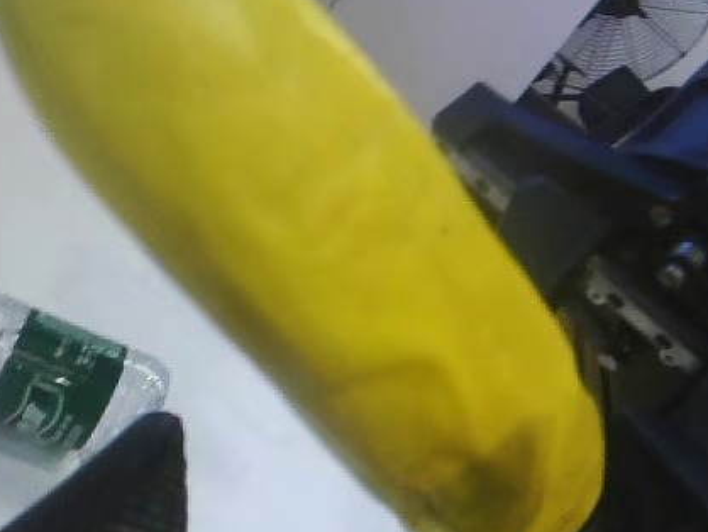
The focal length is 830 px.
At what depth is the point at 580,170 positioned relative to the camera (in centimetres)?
22.4

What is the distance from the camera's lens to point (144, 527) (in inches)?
4.04

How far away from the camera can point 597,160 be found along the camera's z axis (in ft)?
0.731

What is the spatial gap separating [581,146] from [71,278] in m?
0.422

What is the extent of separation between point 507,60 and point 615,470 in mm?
1548

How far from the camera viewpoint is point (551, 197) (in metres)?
0.221

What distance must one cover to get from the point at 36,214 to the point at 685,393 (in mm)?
503

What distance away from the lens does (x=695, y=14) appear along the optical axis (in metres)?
1.931

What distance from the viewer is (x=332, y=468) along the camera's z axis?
0.574 metres

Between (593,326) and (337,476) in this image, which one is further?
(337,476)

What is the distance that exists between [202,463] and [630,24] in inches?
71.09

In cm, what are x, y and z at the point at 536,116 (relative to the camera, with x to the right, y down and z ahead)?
(5.4, -4.4, 24.4)

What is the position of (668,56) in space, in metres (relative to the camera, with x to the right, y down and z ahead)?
(0.760, -0.506, 1.990)

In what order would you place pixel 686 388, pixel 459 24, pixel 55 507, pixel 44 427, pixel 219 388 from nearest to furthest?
pixel 55 507 → pixel 686 388 → pixel 44 427 → pixel 219 388 → pixel 459 24

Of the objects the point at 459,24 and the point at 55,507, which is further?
the point at 459,24

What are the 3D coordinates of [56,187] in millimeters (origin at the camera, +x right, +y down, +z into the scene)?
(-222, -59, 633)

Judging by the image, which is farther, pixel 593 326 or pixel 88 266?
pixel 88 266

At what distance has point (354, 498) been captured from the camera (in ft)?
1.850

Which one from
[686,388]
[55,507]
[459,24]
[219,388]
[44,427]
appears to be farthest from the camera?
[459,24]

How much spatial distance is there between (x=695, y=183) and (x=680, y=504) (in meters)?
0.135

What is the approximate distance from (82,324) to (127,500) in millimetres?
465

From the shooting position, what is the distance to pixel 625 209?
215 mm

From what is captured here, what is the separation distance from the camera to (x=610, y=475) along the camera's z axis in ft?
0.378
